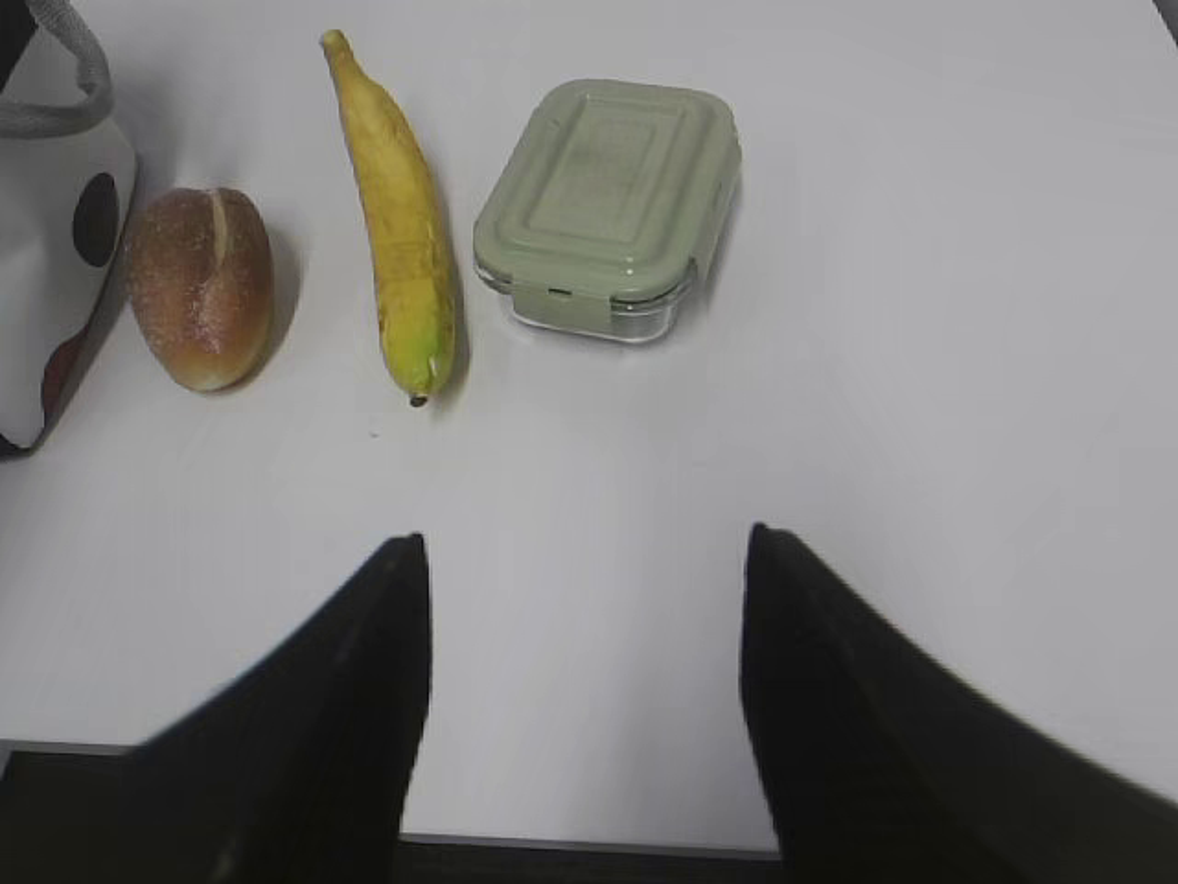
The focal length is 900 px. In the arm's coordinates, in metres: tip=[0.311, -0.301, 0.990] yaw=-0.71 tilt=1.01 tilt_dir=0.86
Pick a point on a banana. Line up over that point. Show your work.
Banana: at (402, 216)
Going straight down, the gripper lands at: (572, 852)
Offset right in the image ~ -0.084 m
Offset up in the image ~ 0.290 m
Image right, in the arm's axes = (cos(yaw), sin(yaw)) = (cos(-0.71), sin(-0.71)) = (0.758, -0.652)
Image up, in the arm's axes = (-sin(yaw), cos(yaw)) = (0.652, 0.758)
Move = offset right * image right + offset up * image up = -0.084 * (0.758, -0.652) + 0.290 * (0.652, 0.758) = (0.125, 0.275) m
Target = tip + move = (0.311, -0.301) + (0.125, 0.275) = (0.436, -0.026) m
Length of the move = sqrt(0.125**2 + 0.275**2) = 0.302 m
Lined up before the move (within 0.02 m)? 0.302 >= 0.02, so no
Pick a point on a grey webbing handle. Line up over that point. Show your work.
Grey webbing handle: at (23, 120)
Going straight down, the gripper lands at: (572, 852)
Offset right in the image ~ -0.232 m
Offset up in the image ~ 0.274 m
Image right, in the arm's axes = (cos(yaw), sin(yaw)) = (cos(-0.71), sin(-0.71)) = (0.758, -0.652)
Image up, in the arm's axes = (-sin(yaw), cos(yaw)) = (0.652, 0.758)
Move = offset right * image right + offset up * image up = -0.232 * (0.758, -0.652) + 0.274 * (0.652, 0.758) = (0.003, 0.359) m
Target = tip + move = (0.311, -0.301) + (0.003, 0.359) = (0.314, 0.058) m
Length of the move = sqrt(0.003**2 + 0.359**2) = 0.359 m
Lined up before the move (within 0.02 m)? 0.359 >= 0.02, so no
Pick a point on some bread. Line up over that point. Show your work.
Bread: at (197, 247)
Going straight down, the gripper lands at: (572, 852)
Offset right in the image ~ -0.172 m
Offset up in the image ~ 0.252 m
Image right, in the arm's axes = (cos(yaw), sin(yaw)) = (cos(-0.71), sin(-0.71)) = (0.758, -0.652)
Image up, in the arm's axes = (-sin(yaw), cos(yaw)) = (0.652, 0.758)
Move = offset right * image right + offset up * image up = -0.172 * (0.758, -0.652) + 0.252 * (0.652, 0.758) = (0.034, 0.303) m
Target = tip + move = (0.311, -0.301) + (0.034, 0.303) = (0.345, 0.002) m
Length of the move = sqrt(0.034**2 + 0.303**2) = 0.305 m
Lined up before the move (within 0.02 m)? 0.305 >= 0.02, so no
